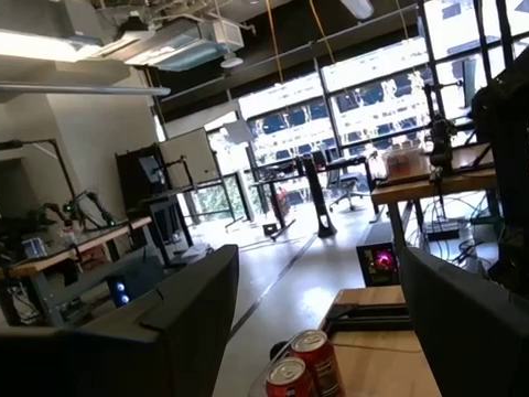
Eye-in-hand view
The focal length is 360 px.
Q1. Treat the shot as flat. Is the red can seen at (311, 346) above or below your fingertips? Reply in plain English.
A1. The red can seen at (311, 346) appears below the fingertips in the shot.

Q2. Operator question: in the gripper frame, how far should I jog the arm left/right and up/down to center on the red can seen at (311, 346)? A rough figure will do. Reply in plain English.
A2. The alignment correction needed for the red can seen at (311, 346) in the gripper frame is 2 centimeters to the right and 31 centimeters down.

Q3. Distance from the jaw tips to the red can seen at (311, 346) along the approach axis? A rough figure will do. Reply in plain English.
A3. Along the gripper's pointing direction, the red can seen at (311, 346) lies ahead of the fingertips by 31 centimeters.

